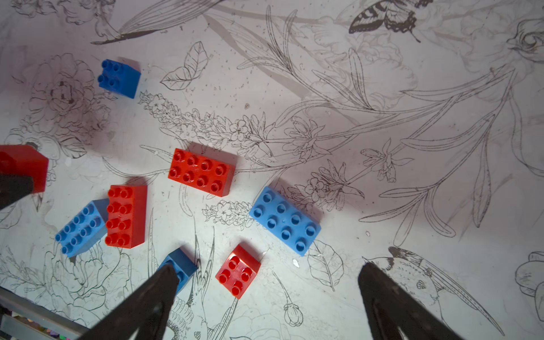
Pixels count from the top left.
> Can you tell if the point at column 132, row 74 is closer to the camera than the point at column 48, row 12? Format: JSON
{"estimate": true}
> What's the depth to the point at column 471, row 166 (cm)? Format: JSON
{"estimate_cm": 17.4}
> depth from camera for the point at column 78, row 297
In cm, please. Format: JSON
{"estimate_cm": 24.1}
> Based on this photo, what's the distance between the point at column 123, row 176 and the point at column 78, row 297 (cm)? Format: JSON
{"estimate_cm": 15.6}
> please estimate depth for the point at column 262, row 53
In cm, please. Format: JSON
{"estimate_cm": 21.0}
